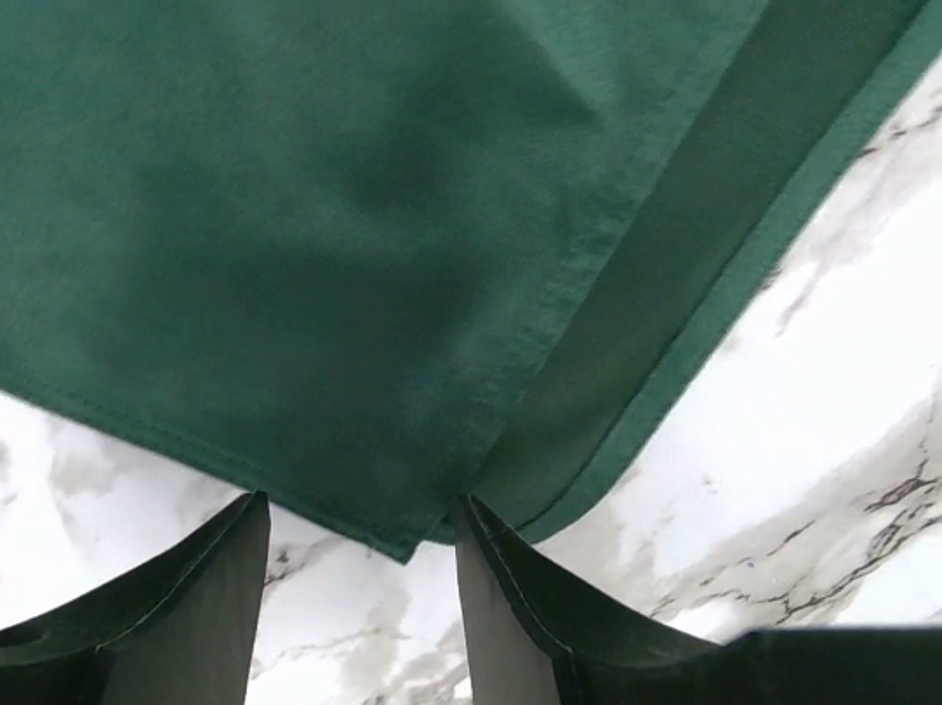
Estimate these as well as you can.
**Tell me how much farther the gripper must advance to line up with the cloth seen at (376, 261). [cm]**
Looks like 3.5 centimetres.

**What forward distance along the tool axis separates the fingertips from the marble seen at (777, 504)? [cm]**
Approximately 1.3 centimetres.

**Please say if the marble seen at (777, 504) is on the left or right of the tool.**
Pretty sure it's right.

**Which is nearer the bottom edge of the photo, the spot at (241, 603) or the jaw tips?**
The spot at (241, 603) is nearer the bottom of the photo than the jaw tips.

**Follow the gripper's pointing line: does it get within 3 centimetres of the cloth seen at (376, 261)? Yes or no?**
No.

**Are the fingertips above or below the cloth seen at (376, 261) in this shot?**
The fingertips appear below the cloth seen at (376, 261) in the shot.

